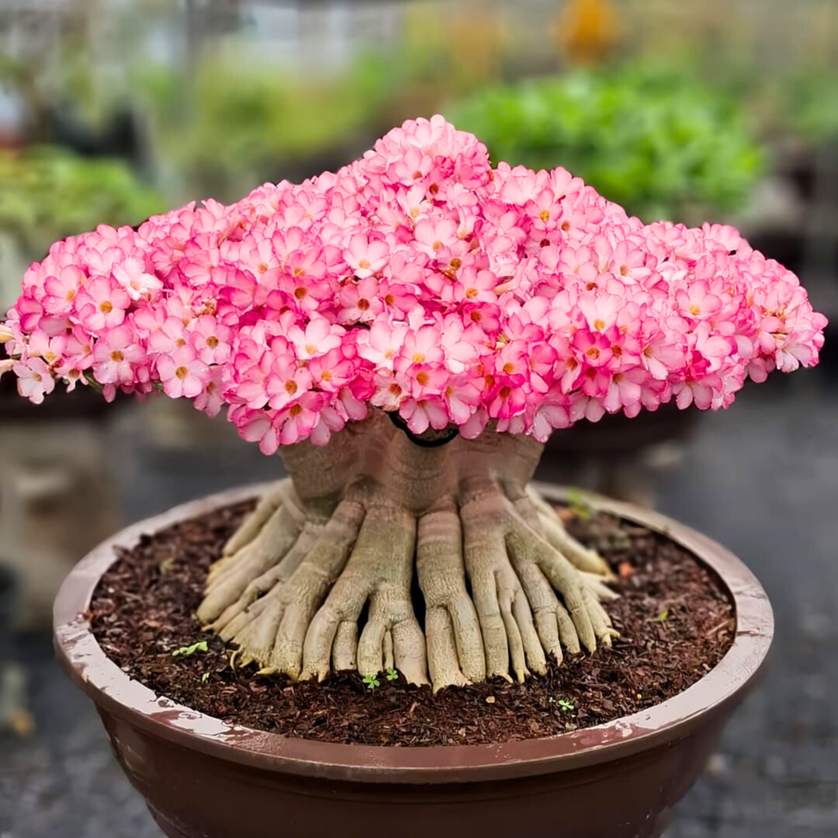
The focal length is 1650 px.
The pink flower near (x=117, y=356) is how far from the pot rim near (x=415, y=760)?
36 centimeters

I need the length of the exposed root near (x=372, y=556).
33 centimeters

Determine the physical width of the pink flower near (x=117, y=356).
4 centimeters

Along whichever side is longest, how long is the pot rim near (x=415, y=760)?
51 centimeters

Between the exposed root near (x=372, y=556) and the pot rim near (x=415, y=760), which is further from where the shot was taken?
the exposed root

